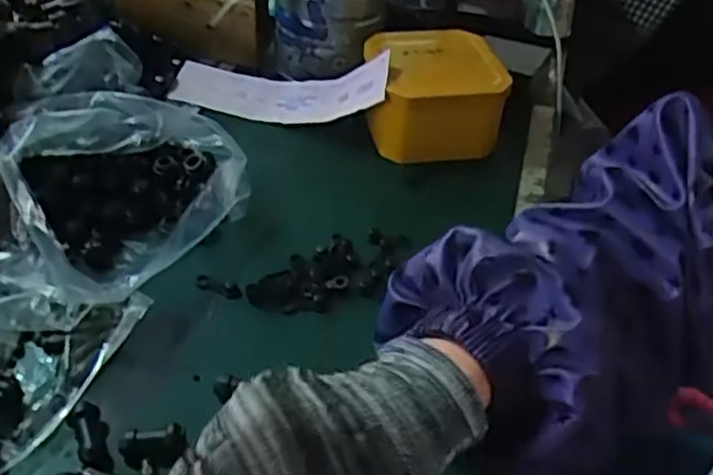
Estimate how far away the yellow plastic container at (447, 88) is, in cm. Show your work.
Opposite edges: (366, 114), (502, 113)
True size: about 10.7 cm
Size in pixels = sqrt((502 - 366)^2 + (114 - 113)^2) = 136 px
Focal length: about 730 px
Depth = focal length * true size / size in pixels = 730 * 10.7 / 136 = 57.4 cm
